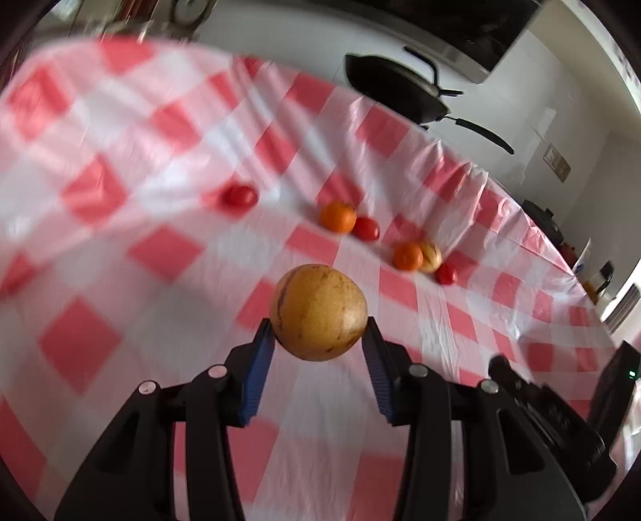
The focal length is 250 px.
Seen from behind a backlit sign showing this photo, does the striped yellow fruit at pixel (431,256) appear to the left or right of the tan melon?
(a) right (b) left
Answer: b
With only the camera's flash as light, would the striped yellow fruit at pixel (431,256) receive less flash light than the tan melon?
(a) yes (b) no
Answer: a
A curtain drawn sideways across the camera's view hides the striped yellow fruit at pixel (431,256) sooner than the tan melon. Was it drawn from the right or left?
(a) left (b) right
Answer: b
